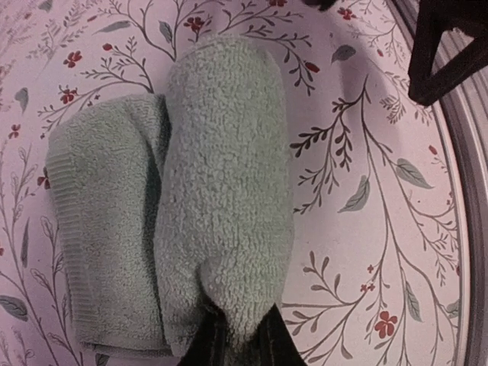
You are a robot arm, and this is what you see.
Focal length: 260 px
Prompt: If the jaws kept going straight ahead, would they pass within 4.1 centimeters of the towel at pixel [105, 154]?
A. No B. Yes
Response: A

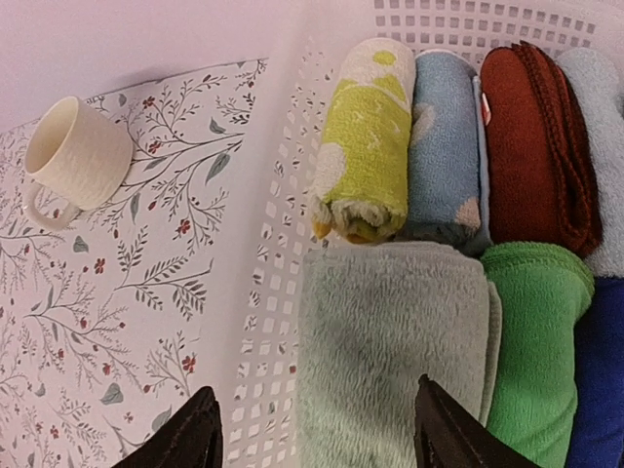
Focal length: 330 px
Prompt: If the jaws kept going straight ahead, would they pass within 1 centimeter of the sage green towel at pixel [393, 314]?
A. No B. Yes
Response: A

